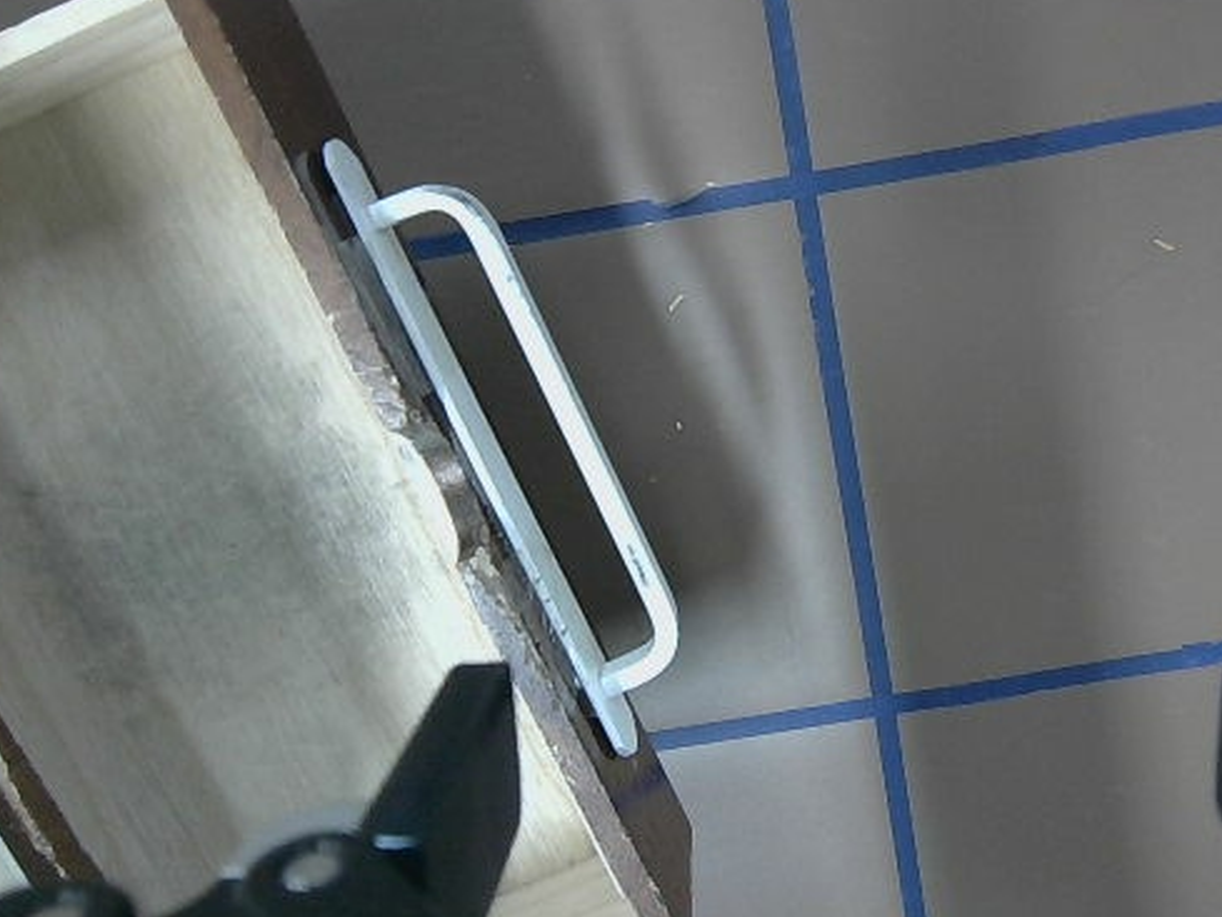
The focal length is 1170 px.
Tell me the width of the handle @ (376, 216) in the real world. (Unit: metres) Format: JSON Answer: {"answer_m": 0.036}
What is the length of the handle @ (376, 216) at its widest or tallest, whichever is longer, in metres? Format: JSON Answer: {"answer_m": 0.162}
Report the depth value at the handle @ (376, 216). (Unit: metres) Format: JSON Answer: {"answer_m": 0.332}
